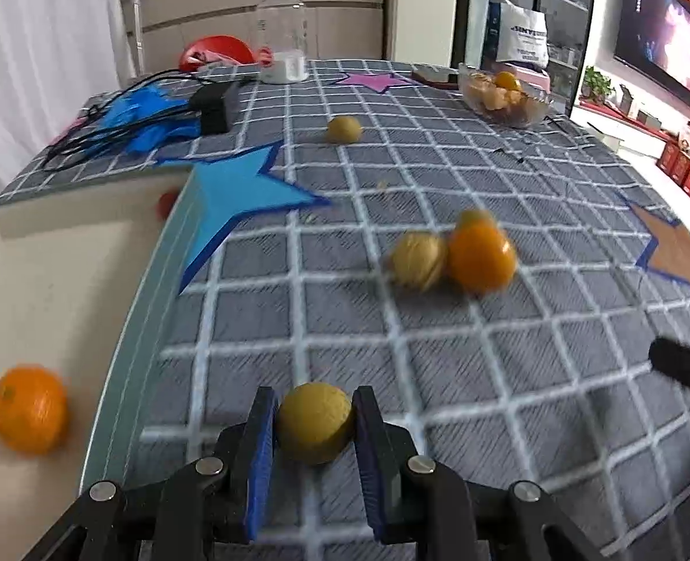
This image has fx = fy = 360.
which nearer the point at (393,177) vs the point at (29,302):
point at (29,302)
which nearer the point at (465,131) vs the point at (532,438):
point at (532,438)
which nearer the point at (290,553) vs the point at (552,372):
point at (290,553)
